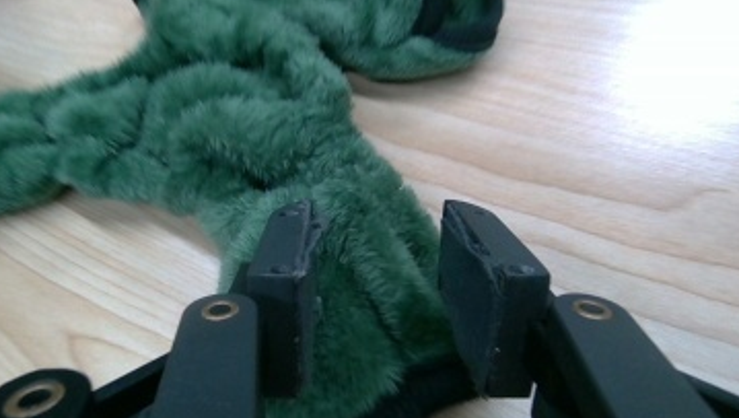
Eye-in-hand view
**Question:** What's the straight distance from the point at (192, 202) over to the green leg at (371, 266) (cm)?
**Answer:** Straight line: 7.8 centimeters.

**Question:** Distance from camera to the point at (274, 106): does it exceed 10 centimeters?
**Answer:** yes

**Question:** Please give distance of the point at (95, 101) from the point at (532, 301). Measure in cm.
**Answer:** Around 17.0 centimeters.

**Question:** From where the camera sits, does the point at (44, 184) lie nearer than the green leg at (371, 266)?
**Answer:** no

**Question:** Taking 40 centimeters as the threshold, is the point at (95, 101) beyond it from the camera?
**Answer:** no

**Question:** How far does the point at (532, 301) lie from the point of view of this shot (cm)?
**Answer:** It's roughly 7.2 centimeters from the lens.

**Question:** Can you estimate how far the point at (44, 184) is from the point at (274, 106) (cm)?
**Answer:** roughly 9.9 centimeters

